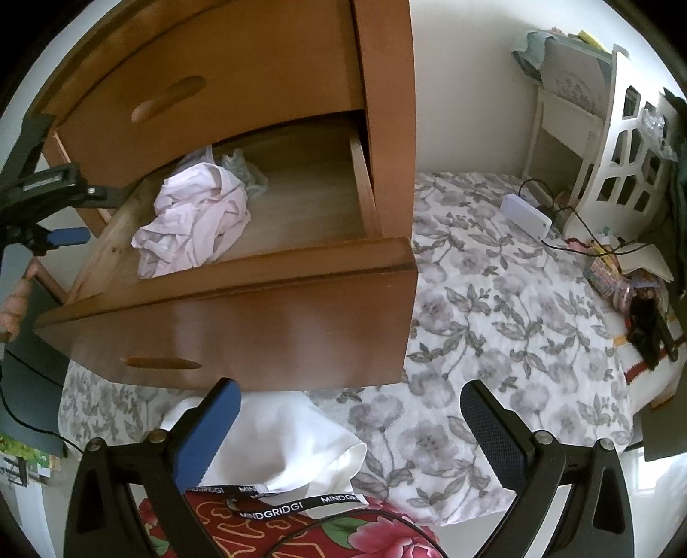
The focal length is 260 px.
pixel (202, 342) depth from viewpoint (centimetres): 13.4
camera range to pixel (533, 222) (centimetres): 41.4
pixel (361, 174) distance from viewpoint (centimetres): 19.1
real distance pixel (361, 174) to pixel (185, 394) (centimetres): 39.7
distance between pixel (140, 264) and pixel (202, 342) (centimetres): 22.5
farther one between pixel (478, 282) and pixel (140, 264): pixel (478, 282)
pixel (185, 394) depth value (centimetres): 34.4
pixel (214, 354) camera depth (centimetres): 14.7
